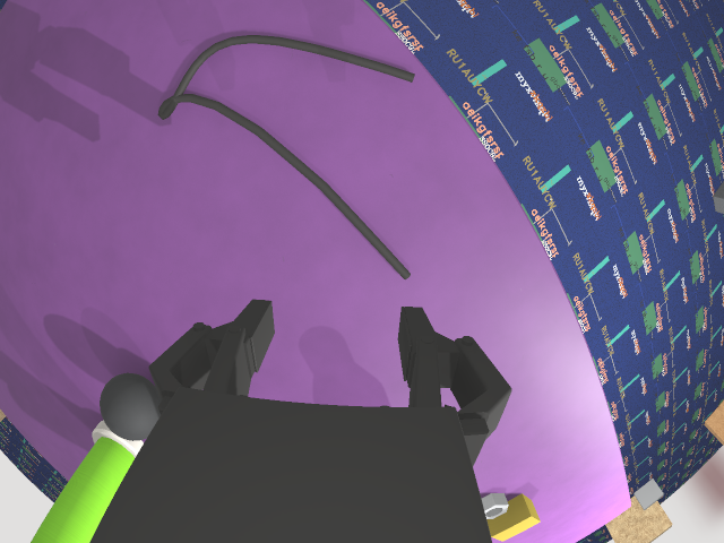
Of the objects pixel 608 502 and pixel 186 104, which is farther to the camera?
pixel 608 502

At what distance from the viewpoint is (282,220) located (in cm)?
22.2

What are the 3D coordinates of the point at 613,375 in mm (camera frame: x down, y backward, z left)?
(479, -1150, -1165)

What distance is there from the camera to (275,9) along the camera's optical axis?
0.171m

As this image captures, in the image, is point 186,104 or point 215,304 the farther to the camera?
point 215,304

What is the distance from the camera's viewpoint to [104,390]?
0.219 metres

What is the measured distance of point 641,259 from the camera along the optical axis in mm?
967

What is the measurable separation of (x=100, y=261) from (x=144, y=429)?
0.155 metres

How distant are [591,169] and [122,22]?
1190mm

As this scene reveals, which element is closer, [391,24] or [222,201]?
[222,201]

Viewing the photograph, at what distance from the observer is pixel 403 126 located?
7.94 inches

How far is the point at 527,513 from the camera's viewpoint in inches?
12.34

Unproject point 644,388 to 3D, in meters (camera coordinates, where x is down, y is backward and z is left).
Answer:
(0.623, -1.204, -1.501)

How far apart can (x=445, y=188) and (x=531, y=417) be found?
0.256 meters

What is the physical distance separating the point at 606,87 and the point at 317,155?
3.798ft

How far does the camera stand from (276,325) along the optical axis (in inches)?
9.78

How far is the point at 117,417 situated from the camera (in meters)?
0.209

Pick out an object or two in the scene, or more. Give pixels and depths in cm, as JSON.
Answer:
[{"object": "block", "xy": [514, 518], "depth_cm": 32.0}, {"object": "ball", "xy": [130, 406], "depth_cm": 21.8}, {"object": "nut", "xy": [494, 502], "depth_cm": 32.2}]
